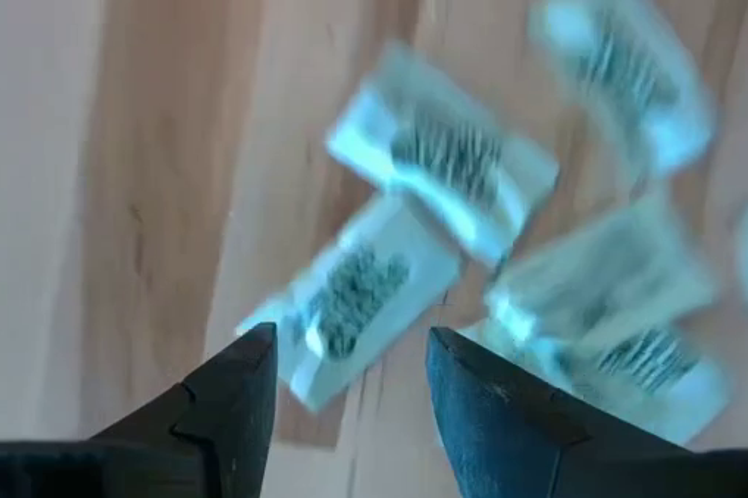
tcp to the pale sweetener packet @ (622, 60) along the approach axis, how far -> about 55 mm
Would the hand remain short of the white packet @ (419, 138) following a 100 mm forward move along its axis? -> no
Must the jaws be moved left so they line up with the white packet @ (419, 138)? -> no
